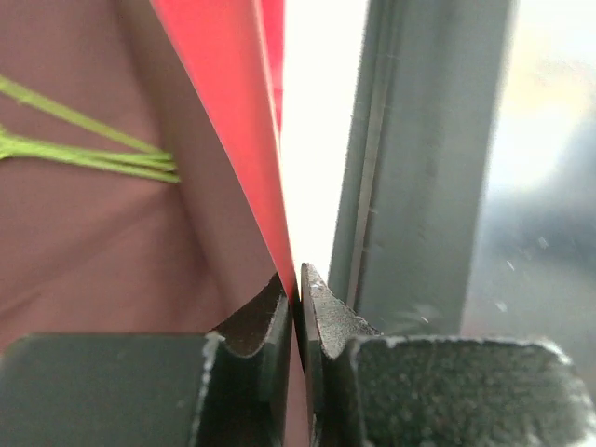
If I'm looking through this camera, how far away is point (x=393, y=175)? 363 mm
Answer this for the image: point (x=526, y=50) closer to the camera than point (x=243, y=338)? no
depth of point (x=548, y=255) 431 mm
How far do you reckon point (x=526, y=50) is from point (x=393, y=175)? 212 mm
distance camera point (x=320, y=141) 342 mm
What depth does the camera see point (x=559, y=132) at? 414 mm
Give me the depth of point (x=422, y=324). 386 mm
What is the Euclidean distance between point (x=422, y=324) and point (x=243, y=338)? 350 mm
